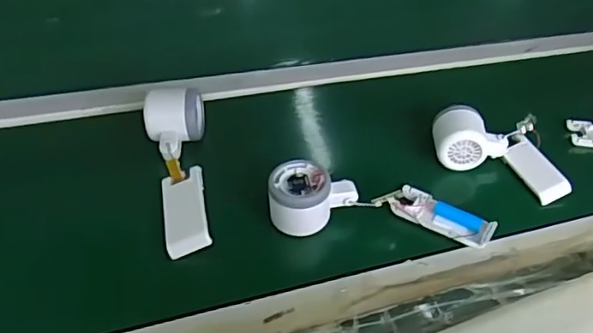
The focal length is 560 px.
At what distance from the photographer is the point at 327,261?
58.8cm

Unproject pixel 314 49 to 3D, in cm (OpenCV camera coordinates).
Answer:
(4.1, -23.3, 111.6)

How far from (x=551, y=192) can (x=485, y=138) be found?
9.4 centimetres

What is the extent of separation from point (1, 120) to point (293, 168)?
0.380 m

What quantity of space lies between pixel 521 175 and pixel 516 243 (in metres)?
0.110

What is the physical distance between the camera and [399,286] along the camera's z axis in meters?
0.494

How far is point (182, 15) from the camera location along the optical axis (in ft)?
2.858

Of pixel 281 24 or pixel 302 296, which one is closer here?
pixel 302 296

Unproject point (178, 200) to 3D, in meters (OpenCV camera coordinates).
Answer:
(-0.110, 0.033, 0.572)

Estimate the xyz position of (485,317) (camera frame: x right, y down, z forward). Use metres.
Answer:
(0.168, 0.134, 0.474)

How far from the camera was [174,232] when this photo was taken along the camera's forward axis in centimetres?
54.5

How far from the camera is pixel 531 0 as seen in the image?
123.2 centimetres

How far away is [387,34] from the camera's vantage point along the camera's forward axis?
1213 millimetres

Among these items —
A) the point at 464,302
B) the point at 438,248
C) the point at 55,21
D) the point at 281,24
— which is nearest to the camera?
the point at 464,302

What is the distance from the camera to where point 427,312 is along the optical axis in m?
0.476

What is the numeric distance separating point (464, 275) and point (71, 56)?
64.8 centimetres

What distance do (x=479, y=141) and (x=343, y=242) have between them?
0.184m

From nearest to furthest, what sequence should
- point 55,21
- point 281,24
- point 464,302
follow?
point 464,302
point 55,21
point 281,24

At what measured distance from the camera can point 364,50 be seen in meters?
1.199

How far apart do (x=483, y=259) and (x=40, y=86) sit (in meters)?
0.676

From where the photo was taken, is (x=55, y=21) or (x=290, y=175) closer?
(x=290, y=175)

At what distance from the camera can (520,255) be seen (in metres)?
0.518

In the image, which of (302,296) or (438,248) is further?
(438,248)
